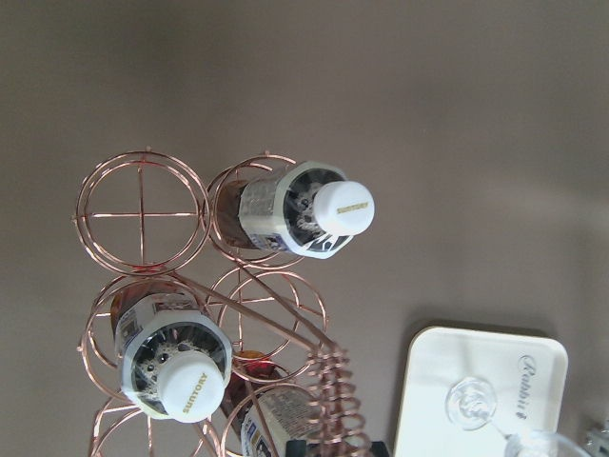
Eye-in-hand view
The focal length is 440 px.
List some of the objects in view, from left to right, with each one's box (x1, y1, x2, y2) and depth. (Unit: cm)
- white tray: [395, 327, 567, 457]; 58.3 cm
- clear glass: [445, 377, 497, 430]; 57.2 cm

